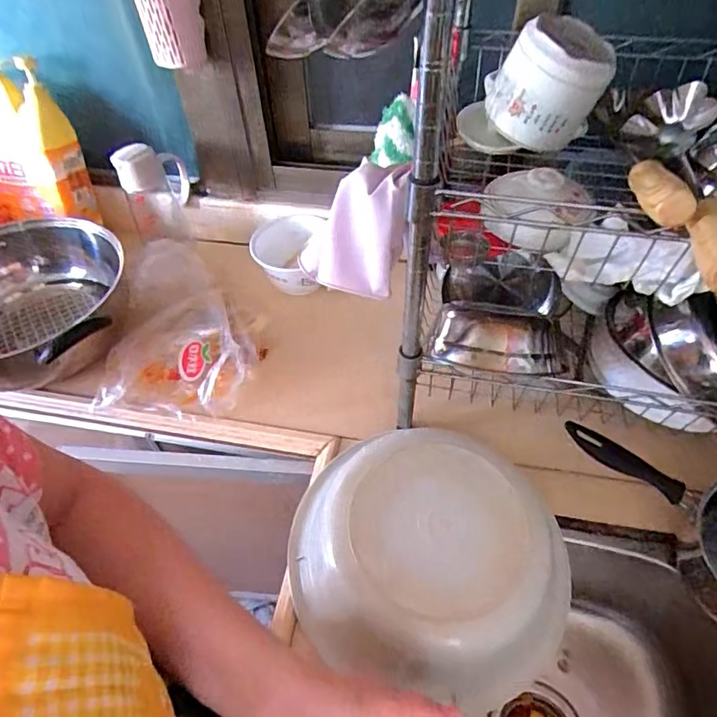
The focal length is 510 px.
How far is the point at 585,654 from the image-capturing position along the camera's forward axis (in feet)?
2.29

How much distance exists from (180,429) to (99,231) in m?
0.33

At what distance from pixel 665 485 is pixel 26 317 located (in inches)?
32.97

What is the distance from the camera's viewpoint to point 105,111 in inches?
31.44

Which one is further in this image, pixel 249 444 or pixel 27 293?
pixel 27 293

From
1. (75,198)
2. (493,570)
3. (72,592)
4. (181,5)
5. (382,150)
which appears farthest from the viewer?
(75,198)

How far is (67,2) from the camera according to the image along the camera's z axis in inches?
27.59

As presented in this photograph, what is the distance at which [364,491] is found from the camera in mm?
485

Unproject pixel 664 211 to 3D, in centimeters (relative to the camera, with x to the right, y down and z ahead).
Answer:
(18.3, -8.7, 30.4)

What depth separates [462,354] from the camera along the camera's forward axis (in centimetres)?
53.1

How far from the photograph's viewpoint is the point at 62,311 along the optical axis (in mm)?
757

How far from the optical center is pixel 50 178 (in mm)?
785

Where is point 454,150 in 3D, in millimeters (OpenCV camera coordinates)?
(107, -232, 567)

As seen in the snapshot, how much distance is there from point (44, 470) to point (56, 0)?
2.398 ft

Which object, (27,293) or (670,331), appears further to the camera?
(27,293)

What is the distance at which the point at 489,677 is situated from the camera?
0.45 m

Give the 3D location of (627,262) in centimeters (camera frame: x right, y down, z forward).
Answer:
(22.2, -7.9, 42.1)

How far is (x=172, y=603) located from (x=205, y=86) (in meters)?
0.64

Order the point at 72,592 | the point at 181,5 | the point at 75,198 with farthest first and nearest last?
the point at 75,198
the point at 181,5
the point at 72,592

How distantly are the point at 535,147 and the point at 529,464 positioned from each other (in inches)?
14.17

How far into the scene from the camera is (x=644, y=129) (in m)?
0.53

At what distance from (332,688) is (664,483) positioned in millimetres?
379

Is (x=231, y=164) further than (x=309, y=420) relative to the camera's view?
Yes
